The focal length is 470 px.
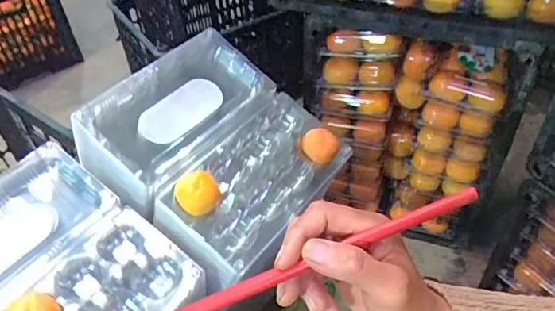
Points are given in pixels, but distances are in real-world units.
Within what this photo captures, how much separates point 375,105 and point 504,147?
240 mm

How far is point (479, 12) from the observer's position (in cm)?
69.7

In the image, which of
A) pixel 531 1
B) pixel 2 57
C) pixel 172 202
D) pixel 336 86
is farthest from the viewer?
pixel 2 57

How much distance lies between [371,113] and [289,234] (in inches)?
23.54

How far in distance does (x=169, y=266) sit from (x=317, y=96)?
424 millimetres

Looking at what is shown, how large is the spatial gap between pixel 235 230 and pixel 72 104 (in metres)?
0.99

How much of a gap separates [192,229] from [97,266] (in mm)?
124

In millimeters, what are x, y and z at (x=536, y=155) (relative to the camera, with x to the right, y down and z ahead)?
(359, -1, 645)

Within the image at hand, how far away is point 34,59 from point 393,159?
114.7cm

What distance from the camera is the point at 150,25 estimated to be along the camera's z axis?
46.68 inches

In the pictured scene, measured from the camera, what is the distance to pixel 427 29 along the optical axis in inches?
28.23

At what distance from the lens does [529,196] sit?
0.67 meters

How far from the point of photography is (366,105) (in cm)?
83.1

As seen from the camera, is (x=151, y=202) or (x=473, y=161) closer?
(x=151, y=202)

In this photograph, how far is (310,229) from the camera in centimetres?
27.3

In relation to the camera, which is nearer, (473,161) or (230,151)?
(230,151)

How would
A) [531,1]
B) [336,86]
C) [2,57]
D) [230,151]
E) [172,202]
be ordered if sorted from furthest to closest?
[2,57], [336,86], [531,1], [230,151], [172,202]

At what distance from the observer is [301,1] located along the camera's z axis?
2.355ft

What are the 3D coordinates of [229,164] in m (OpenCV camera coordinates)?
(-0.065, 0.012, 0.628)

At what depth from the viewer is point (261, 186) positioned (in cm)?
62.5

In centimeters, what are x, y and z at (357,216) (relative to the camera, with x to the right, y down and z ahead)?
(4.8, 3.7, 28.2)

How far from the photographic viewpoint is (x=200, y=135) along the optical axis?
2.161ft

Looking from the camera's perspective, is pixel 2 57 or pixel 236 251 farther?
pixel 2 57
